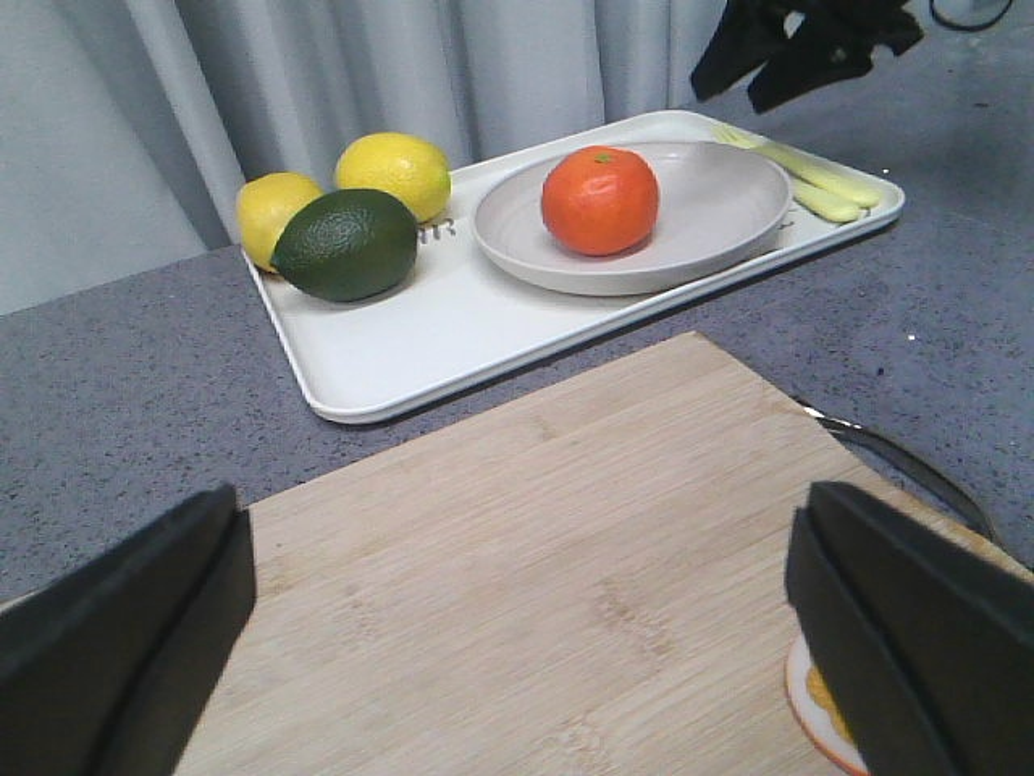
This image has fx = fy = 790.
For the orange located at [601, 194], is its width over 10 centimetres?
no
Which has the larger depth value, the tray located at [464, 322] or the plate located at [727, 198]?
the plate
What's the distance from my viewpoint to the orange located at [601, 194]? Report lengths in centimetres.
about 45.1 centimetres
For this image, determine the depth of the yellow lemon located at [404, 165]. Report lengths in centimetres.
about 52.5 centimetres
